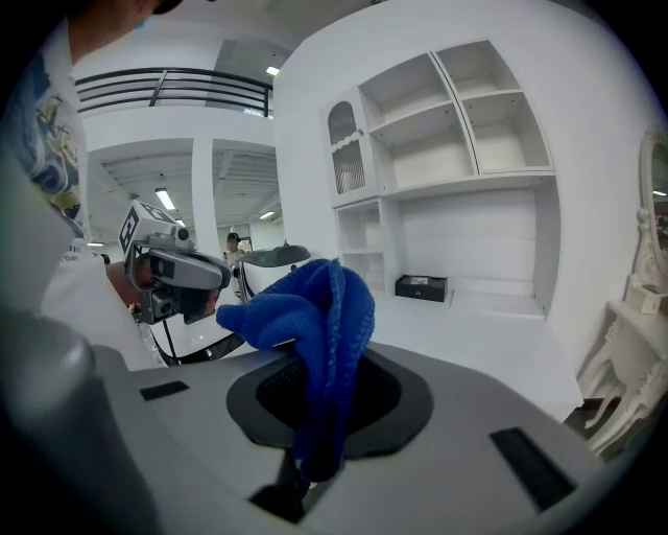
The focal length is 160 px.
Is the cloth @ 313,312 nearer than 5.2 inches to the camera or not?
yes

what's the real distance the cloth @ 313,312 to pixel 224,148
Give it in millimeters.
2285 millimeters

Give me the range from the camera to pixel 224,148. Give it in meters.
1.384 meters

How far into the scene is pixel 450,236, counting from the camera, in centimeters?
69.0 centimeters

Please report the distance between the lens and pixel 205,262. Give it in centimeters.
14.9 centimeters

